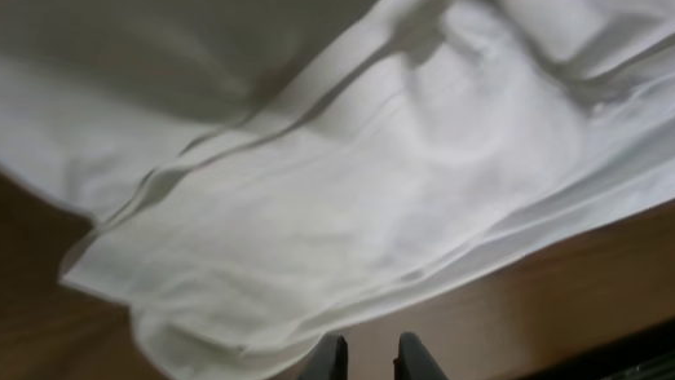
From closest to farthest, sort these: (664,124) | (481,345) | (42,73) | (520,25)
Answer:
(42,73), (520,25), (664,124), (481,345)

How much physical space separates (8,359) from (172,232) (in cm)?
11.5

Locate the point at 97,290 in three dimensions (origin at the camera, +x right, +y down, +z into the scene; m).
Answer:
(-0.107, 0.045, 0.192)

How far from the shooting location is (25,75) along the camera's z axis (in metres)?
0.139

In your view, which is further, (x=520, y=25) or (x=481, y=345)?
(x=481, y=345)

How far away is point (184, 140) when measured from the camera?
15.7 cm

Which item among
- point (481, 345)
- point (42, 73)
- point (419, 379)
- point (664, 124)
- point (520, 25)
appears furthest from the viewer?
point (481, 345)

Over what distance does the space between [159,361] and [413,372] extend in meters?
0.196

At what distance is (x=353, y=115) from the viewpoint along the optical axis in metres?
0.157

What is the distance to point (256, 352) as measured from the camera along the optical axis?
23.0cm

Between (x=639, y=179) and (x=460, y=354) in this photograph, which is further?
(x=460, y=354)

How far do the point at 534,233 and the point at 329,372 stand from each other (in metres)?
0.191

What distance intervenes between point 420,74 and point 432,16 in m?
0.021

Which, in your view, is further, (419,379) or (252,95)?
(252,95)

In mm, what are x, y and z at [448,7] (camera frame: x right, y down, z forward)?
(39, -65, 149)

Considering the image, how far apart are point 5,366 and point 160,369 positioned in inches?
2.73

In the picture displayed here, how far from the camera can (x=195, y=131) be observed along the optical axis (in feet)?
0.513

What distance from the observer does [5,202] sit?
6.59 inches

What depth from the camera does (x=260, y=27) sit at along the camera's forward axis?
15.2 centimetres

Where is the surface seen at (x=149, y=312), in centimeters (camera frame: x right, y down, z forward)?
(-8.8, 5.8, 20.0)

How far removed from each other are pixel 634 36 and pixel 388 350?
21.5cm

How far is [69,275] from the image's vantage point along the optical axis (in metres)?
0.188

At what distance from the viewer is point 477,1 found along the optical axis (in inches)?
5.93
